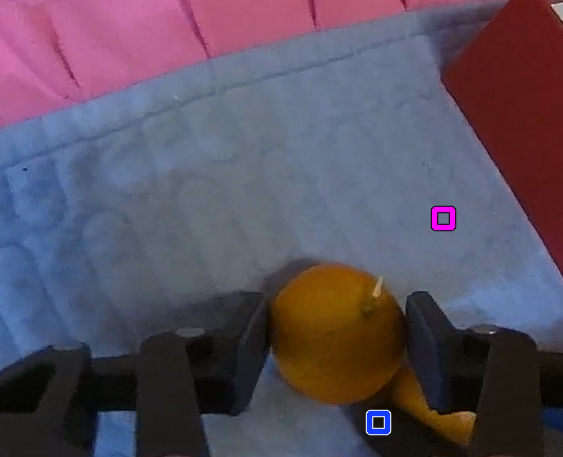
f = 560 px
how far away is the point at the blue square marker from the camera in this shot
The camera sees the point at the blue square marker at a depth of 16.6 centimetres.
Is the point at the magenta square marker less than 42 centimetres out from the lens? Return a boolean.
true
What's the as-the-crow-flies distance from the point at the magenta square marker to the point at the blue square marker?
The point at the magenta square marker and the point at the blue square marker sit about 8.0 centimetres from each other.
